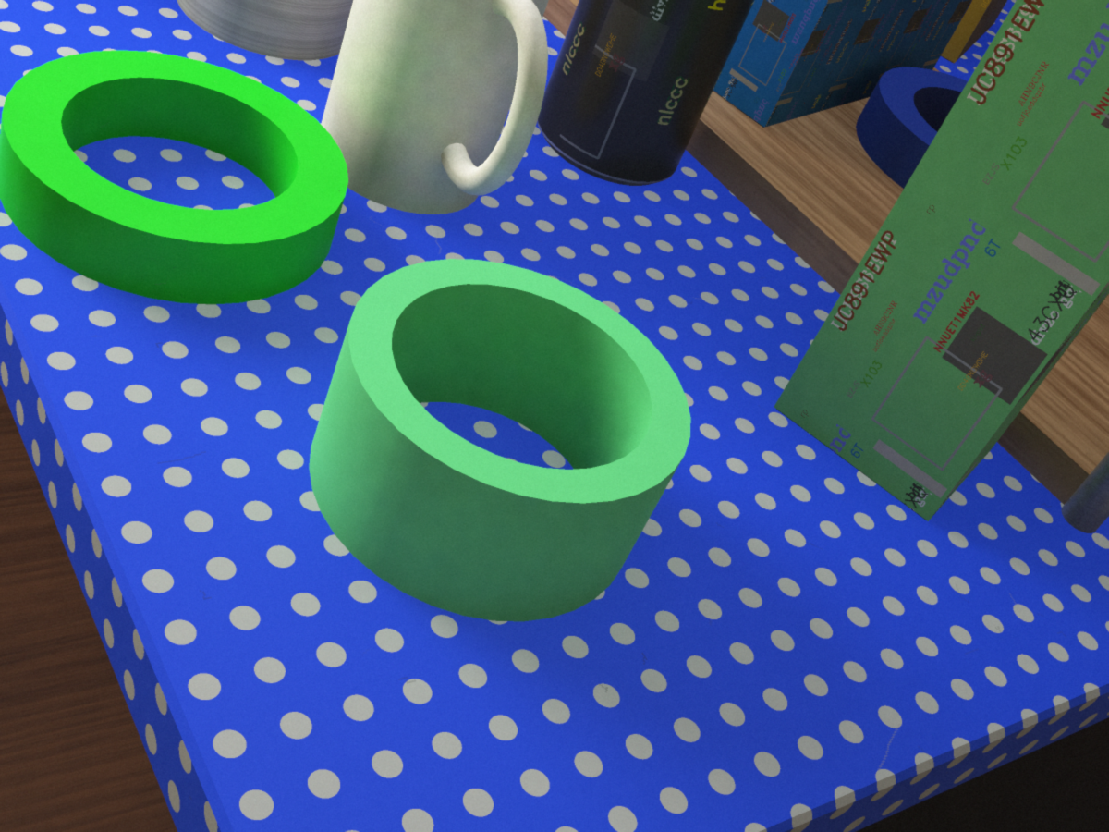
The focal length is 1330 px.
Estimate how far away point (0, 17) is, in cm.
50.0
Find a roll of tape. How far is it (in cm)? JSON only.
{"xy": [469, 496], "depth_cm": 33.3}
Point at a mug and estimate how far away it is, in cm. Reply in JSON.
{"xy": [436, 98], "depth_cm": 46.6}
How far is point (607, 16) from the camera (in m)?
0.53
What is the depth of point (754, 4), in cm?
60.2
